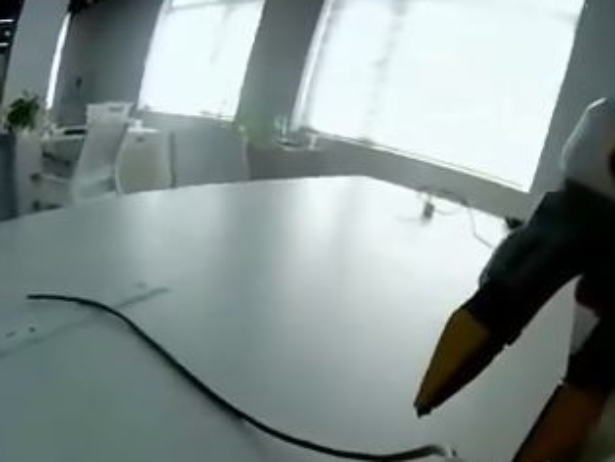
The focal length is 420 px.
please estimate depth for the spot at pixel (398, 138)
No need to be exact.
280 centimeters
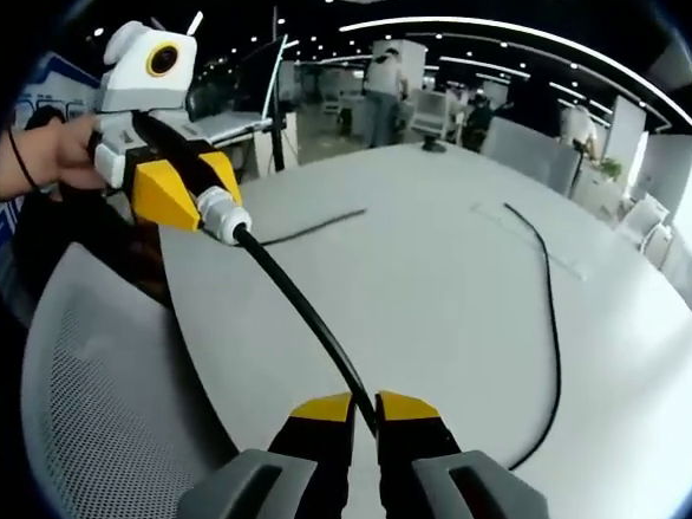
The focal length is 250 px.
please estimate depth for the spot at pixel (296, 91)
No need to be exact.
401 centimeters
